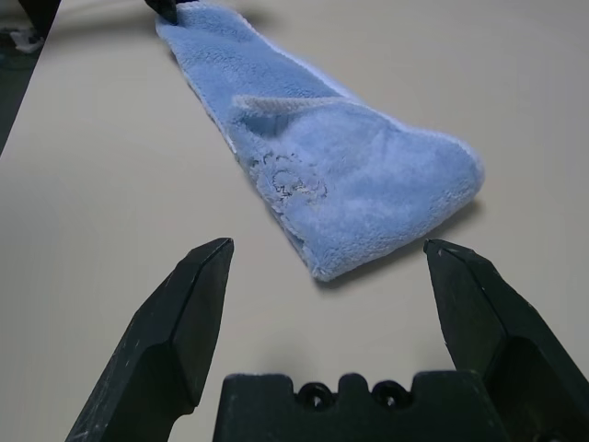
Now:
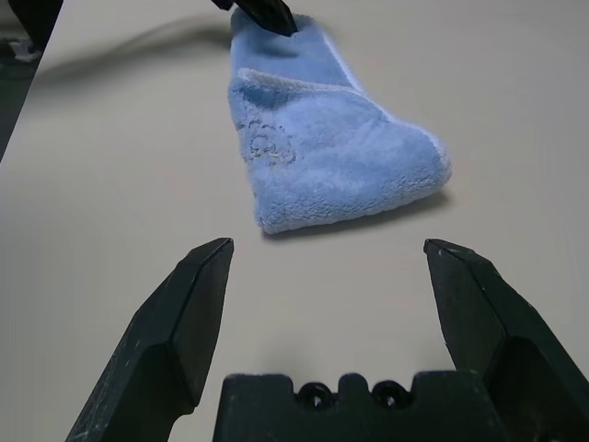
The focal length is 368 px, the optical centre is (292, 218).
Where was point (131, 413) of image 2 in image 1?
on the gripper
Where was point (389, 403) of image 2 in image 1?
on the gripper
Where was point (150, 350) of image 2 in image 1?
on the gripper
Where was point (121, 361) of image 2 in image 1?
on the gripper
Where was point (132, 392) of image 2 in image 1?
on the gripper
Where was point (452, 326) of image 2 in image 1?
on the gripper
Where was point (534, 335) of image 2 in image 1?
on the gripper
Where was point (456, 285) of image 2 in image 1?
on the gripper
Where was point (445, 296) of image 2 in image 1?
on the gripper
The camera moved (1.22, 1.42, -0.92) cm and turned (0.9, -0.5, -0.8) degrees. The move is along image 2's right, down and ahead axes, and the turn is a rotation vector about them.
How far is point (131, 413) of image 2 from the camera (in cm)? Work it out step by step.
Same point in image 1: it moves with the camera, so can't triangulate
Depth by eye ~ 6.5 cm
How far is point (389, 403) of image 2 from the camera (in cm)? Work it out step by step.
Same point in image 1: it moves with the camera, so can't triangulate
Depth by eye ~ 6.4 cm
